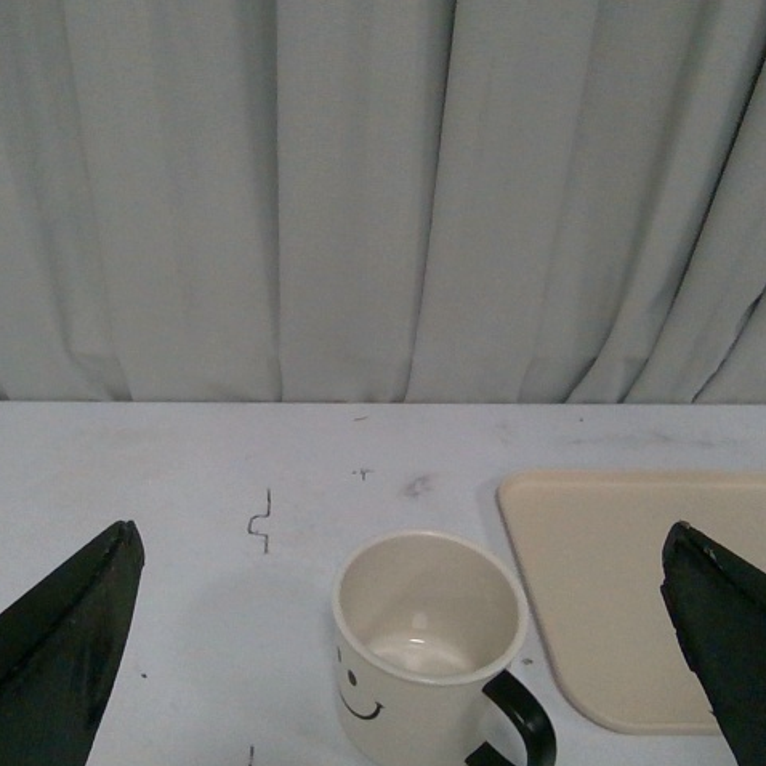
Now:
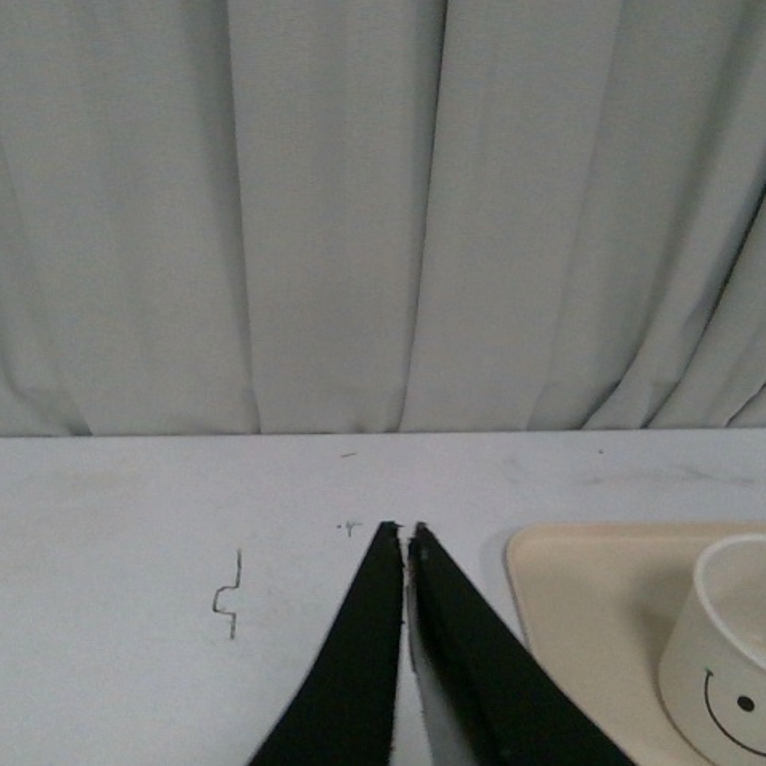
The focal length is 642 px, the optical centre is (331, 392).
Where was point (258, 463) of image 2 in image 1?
[282, 424]
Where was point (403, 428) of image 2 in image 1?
[408, 398]
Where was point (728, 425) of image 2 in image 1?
[693, 401]
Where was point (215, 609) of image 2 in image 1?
[250, 531]
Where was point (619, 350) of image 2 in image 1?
[596, 328]
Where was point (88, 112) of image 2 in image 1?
[158, 113]
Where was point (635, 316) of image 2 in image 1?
[609, 298]
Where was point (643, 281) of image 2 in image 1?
[615, 267]
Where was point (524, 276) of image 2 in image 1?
[514, 259]
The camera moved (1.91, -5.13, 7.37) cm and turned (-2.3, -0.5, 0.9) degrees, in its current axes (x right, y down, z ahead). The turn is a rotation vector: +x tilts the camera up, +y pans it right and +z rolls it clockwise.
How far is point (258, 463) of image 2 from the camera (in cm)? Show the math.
Same point in image 1: (282, 424)
Lens distortion: small
With the camera's turn undone = (282, 424) rotated by (2.3, 0.5, -0.9) degrees = (288, 399)
Disparity in y = 399 − 463 = -64 px
Pixels from centre = 399 − 392 = 7 px
Depth = (focal length × move down − pixels from centre × move ahead) / disparity = (642 × (-5.13) − 7 × 7.37) / (-64) = (-3293.46 − 51.59) / (-64) = -3345.05 / (-64) = 52.3 cm
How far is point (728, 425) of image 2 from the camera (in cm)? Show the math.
Same point in image 1: (693, 401)
Lens distortion: small
With the camera's turn undone = (693, 401) rotated by (2.3, 0.5, -0.9) degrees = (700, 369)
Disparity in y = 369 − 425 = -56 px
Pixels from centre = 369 − 392 = -23 px
Depth = (focal length × move down − pixels from centre × move ahead) / disparity = (642 × (-5.13) − (-23) × 7.37) / (-56) = (-3293.46 − (-169.51)) / (-56) = -3123.95 / (-56) = 55.8 cm
